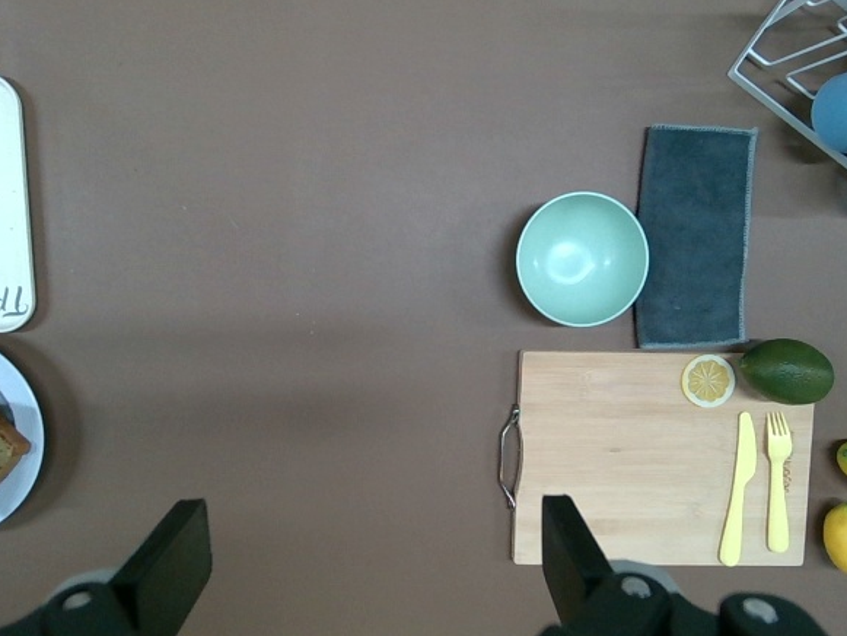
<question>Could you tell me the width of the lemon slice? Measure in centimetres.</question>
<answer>5.8 centimeters.</answer>
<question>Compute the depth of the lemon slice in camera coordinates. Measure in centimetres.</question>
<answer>60.8 centimeters.</answer>
